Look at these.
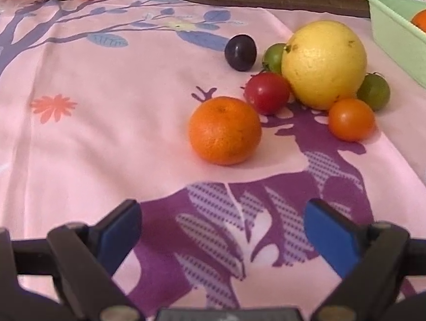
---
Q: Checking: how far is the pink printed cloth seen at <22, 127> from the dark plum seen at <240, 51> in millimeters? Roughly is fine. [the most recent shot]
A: 173 millimeters
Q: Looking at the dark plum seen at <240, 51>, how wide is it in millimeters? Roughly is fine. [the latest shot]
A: 27 millimeters
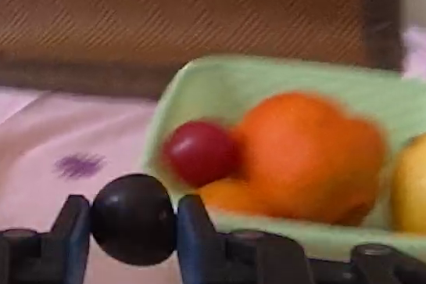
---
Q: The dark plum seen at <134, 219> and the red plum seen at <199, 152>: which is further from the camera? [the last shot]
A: the red plum
